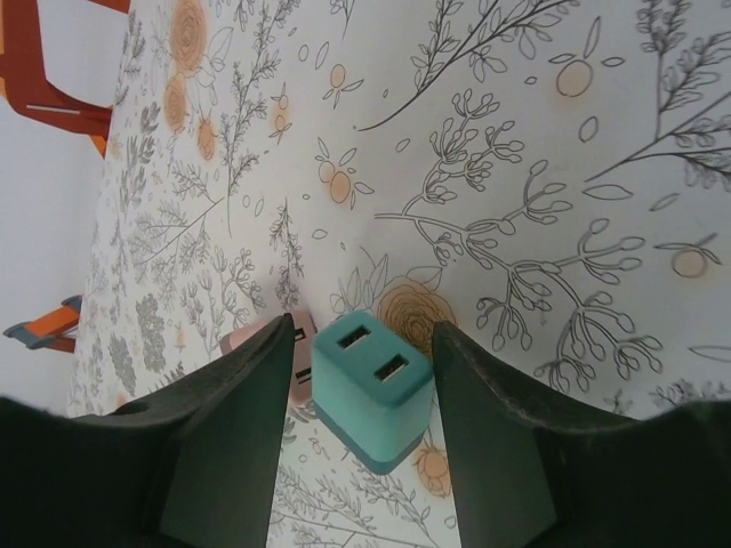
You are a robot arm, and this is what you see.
* **the loose teal adapter at column 371, row 388 camera range (inches):** 5.3
* **the spot at pixel column 533, row 303 depth (inches):** 5.4
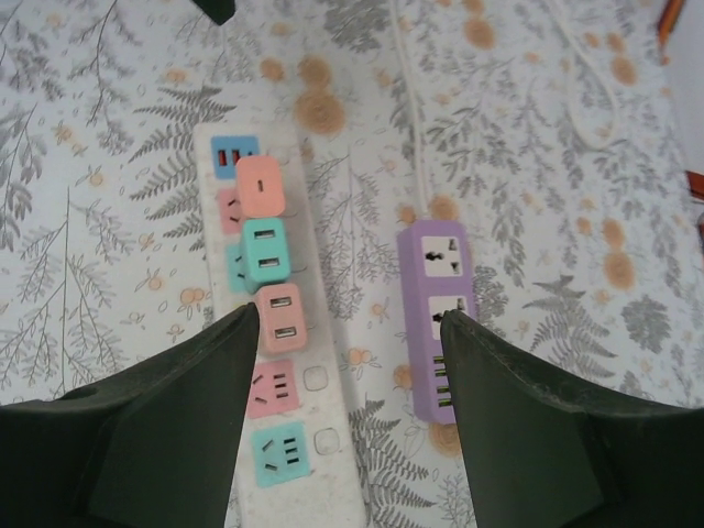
* **the pink plug at column 277, row 317 camera range (inches):** 10.0
* **the orange plug at column 262, row 187 depth (inches):** 10.9
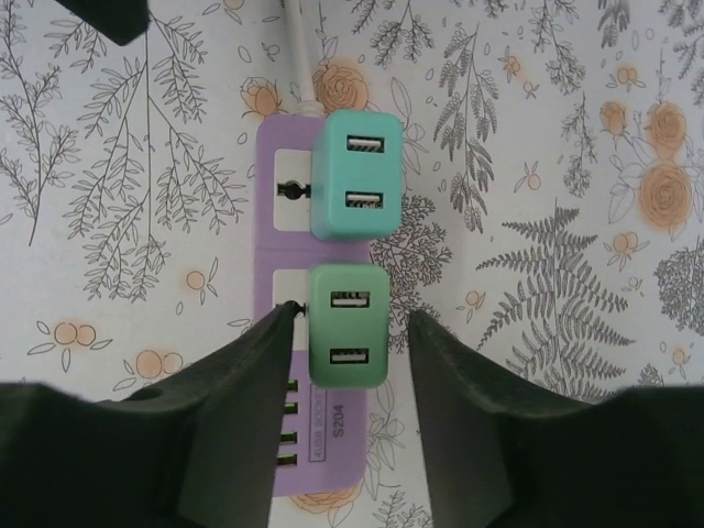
* **the green plug at column 348, row 325 camera range (inches):** 5.4
* **the teal plug at column 355, row 174 depth (inches):** 5.4
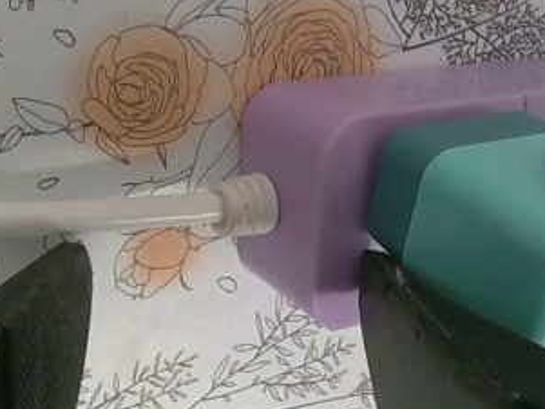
* **the spot at pixel column 247, row 185 camera range (inches):** 6.1
* **the spot at pixel column 520, row 386 depth (inches):** 3.1
